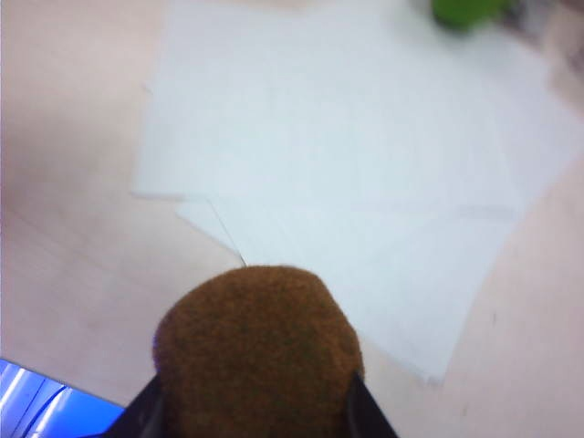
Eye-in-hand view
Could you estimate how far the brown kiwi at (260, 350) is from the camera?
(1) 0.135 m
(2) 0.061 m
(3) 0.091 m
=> (3)
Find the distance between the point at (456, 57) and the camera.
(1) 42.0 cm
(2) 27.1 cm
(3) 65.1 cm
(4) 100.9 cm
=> (1)
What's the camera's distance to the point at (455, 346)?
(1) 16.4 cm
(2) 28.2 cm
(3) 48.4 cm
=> (2)
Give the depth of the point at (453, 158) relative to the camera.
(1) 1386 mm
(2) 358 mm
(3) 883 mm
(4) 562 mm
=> (2)
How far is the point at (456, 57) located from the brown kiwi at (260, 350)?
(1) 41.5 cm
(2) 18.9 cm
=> (1)
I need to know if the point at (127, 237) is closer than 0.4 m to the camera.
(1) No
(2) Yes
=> (2)
